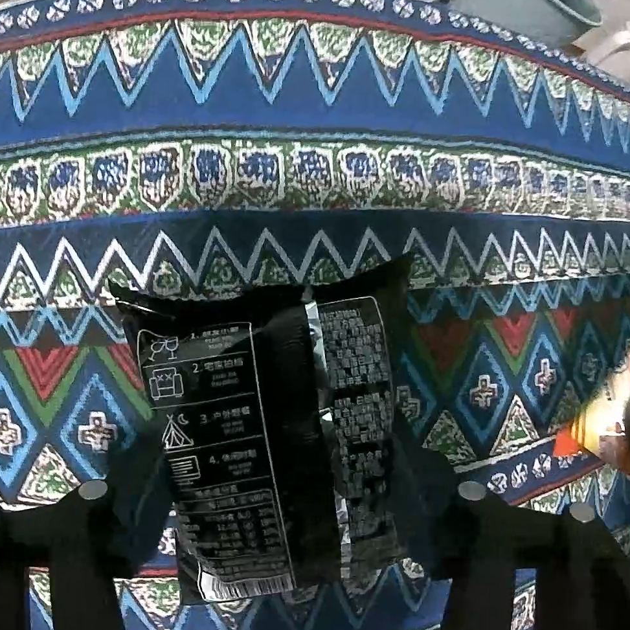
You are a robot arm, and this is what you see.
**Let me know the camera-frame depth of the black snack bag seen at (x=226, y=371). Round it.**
4in.

